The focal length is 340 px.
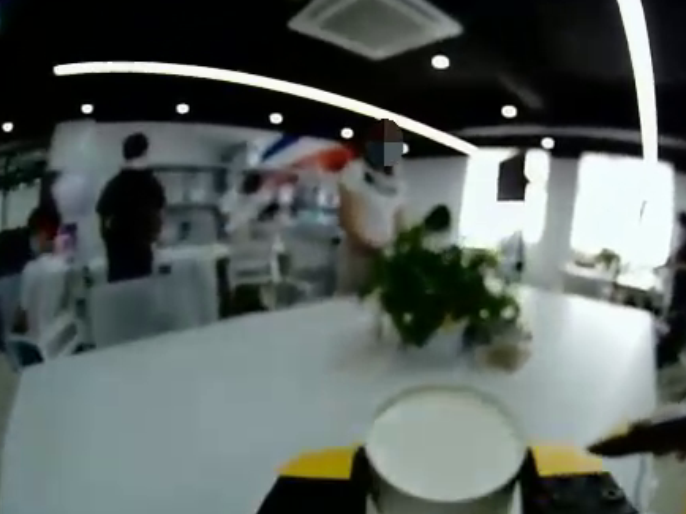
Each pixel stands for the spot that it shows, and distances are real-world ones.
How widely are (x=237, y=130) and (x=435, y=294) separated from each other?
16.503ft

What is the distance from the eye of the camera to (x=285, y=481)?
8.3 cm

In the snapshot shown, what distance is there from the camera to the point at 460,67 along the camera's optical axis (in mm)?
3117

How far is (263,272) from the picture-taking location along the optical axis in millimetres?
2945

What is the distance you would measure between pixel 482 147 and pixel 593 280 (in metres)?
3.621

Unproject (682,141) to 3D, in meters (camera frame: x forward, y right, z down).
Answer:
(2.359, 3.906, -1.695)

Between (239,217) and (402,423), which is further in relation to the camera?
(239,217)

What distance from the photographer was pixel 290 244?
311.0cm

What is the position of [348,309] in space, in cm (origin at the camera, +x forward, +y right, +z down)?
(123.7, 1.9, 19.1)

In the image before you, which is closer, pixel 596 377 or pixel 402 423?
pixel 402 423

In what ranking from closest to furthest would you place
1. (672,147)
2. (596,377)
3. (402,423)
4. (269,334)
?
(402,423)
(596,377)
(269,334)
(672,147)

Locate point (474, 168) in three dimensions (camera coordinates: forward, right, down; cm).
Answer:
(550.6, 224.4, -162.7)

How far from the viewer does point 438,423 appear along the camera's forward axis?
9.3cm

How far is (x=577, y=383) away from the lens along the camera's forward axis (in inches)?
23.78

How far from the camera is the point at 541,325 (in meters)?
1.051

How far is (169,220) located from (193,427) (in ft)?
14.843

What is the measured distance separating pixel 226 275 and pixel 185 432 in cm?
241.4

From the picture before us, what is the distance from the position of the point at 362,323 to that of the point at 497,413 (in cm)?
99.8

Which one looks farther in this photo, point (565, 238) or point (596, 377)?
point (565, 238)

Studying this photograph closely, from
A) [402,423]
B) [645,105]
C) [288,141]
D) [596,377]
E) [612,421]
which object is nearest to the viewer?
[402,423]

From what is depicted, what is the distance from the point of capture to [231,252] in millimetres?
2878

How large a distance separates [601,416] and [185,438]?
0.780 metres

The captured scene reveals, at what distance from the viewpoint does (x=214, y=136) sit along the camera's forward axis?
4.655 m
